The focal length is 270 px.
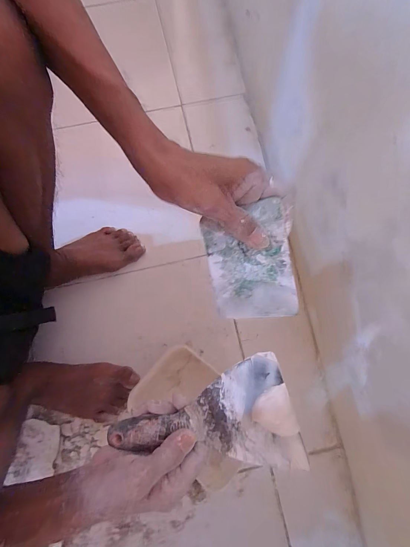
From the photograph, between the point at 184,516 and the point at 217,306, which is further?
the point at 184,516

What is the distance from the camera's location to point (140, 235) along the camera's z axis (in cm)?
58.5

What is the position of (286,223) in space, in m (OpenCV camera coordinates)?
(0.071, -0.043, 0.233)

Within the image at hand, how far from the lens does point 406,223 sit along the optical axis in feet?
0.842

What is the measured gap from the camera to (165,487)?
0.243 metres

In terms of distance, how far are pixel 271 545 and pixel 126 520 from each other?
24.5cm

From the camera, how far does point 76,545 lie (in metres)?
0.441

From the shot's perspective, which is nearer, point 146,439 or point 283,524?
point 146,439

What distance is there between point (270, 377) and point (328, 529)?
429 mm

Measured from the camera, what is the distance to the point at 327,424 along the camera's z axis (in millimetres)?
481

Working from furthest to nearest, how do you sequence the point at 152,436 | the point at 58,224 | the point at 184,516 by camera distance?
the point at 58,224 → the point at 184,516 → the point at 152,436

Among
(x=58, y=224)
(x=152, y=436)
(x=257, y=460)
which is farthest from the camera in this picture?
(x=58, y=224)

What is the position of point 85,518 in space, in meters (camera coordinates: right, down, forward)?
(-0.107, 0.219, 0.239)

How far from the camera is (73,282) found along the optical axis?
55.9cm

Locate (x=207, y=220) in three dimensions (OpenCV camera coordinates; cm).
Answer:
(0.3, -5.1, 25.7)

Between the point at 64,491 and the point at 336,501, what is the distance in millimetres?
463

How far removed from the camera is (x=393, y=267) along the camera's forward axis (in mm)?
282

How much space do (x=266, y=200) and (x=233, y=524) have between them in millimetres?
530

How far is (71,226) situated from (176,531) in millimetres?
604

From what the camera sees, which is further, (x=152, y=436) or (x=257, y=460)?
(x=152, y=436)

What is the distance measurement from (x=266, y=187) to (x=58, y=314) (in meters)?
0.496

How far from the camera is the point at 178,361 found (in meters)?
0.498

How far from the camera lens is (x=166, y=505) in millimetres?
242
